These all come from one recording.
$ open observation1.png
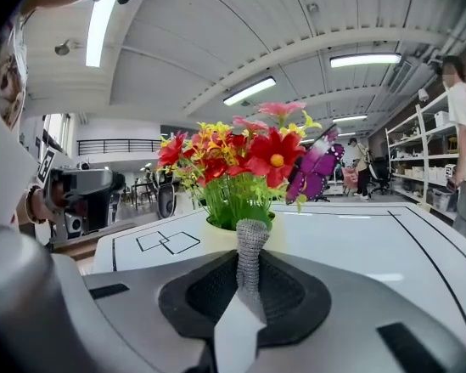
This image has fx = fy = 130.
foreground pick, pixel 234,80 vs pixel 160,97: pixel 234,80
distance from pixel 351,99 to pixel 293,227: 4.91 metres
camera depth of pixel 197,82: 2.28 metres
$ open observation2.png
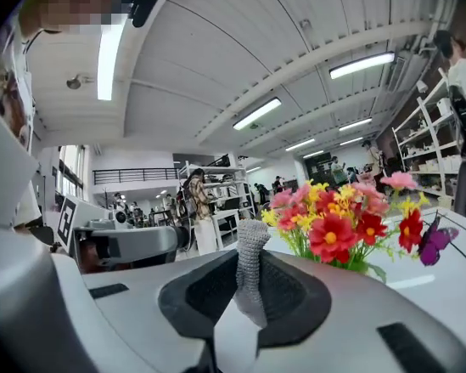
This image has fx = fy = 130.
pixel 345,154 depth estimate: 4.28 metres
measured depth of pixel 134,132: 2.67 metres
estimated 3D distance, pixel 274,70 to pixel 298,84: 0.74 metres
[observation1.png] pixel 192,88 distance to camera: 2.49 metres
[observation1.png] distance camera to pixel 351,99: 2.46 metres
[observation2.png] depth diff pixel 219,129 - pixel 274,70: 1.85 metres
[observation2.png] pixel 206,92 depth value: 2.10 metres
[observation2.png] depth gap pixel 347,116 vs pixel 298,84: 1.18 metres
